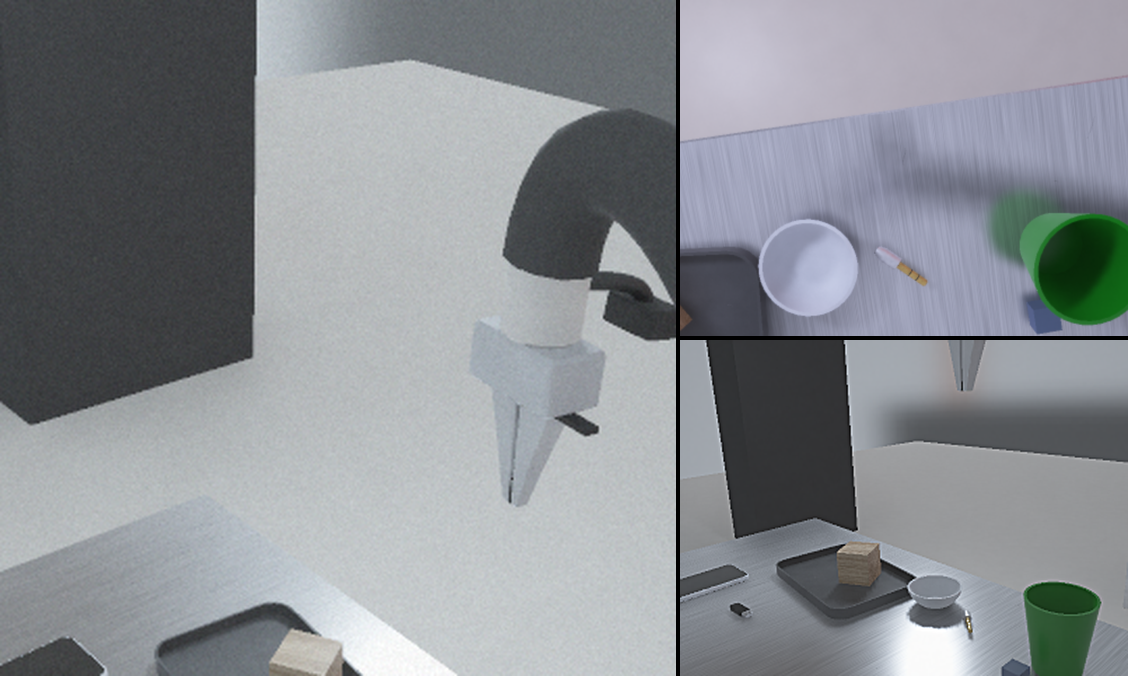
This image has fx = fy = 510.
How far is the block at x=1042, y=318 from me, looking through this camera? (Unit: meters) It's about 0.420 m away.
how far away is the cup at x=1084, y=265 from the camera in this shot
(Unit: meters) Roughly 0.423 m.
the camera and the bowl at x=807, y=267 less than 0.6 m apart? yep
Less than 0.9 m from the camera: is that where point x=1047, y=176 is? yep
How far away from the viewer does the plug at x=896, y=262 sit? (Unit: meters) 0.425 m.
